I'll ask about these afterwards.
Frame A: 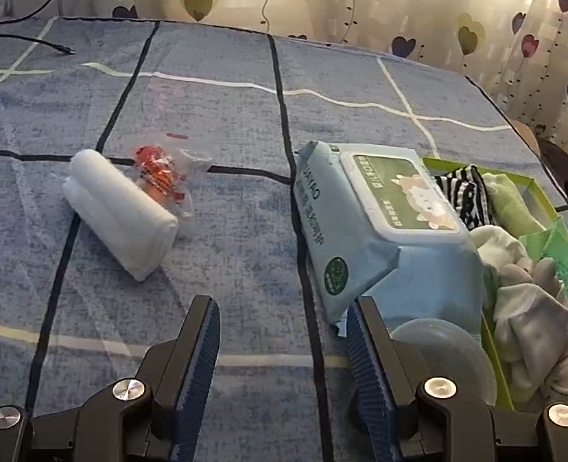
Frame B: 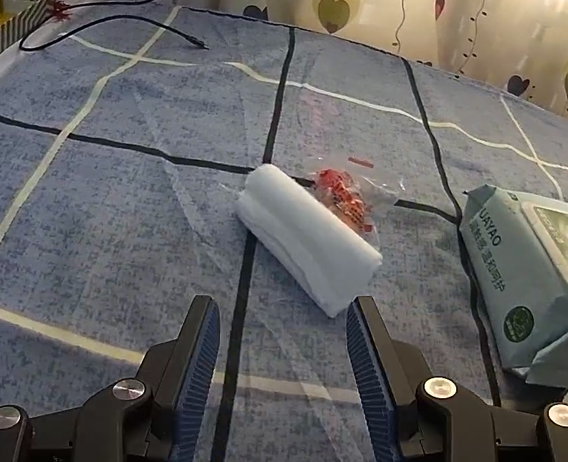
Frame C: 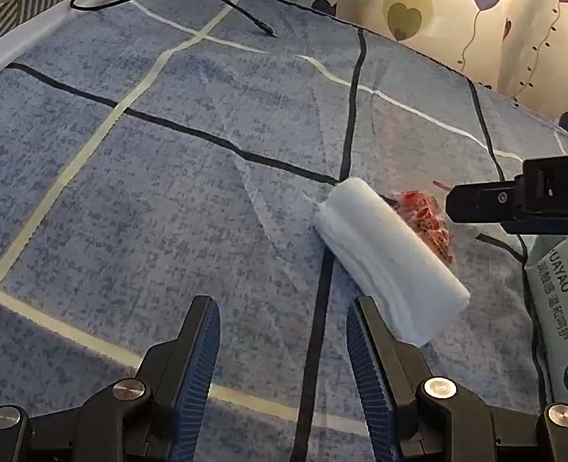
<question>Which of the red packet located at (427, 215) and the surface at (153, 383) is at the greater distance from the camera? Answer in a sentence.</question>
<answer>Of the red packet located at (427, 215) and the surface at (153, 383), the one sitting further away is the red packet located at (427, 215).</answer>
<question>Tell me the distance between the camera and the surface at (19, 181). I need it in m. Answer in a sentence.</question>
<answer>Relative to the camera, the surface at (19, 181) sits at a depth of 0.208 metres.</answer>
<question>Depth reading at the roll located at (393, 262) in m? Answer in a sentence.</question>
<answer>The z-distance from the camera to the roll located at (393, 262) is 0.226 metres.</answer>
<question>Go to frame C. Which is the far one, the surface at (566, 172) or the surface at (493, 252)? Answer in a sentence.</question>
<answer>Between the surface at (566, 172) and the surface at (493, 252), the object deeper in the scene is the surface at (493, 252).</answer>
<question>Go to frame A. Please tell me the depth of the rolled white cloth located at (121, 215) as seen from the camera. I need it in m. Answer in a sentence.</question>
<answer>Looking through the camera, the rolled white cloth located at (121, 215) is about 0.255 metres away.</answer>
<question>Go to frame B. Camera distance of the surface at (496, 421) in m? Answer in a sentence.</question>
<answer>The camera is separated from the surface at (496, 421) by 0.072 metres.</answer>
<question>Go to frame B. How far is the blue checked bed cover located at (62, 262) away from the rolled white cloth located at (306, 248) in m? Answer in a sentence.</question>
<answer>Taking depth into account, the blue checked bed cover located at (62, 262) and the rolled white cloth located at (306, 248) are 0.147 metres apart.</answer>
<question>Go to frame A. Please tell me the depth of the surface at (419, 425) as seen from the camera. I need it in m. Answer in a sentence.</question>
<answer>Looking through the camera, the surface at (419, 425) is about 0.075 metres away.</answer>
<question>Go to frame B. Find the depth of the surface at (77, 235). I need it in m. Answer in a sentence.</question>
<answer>The surface at (77, 235) appears at a camera distance of 0.241 metres.</answer>
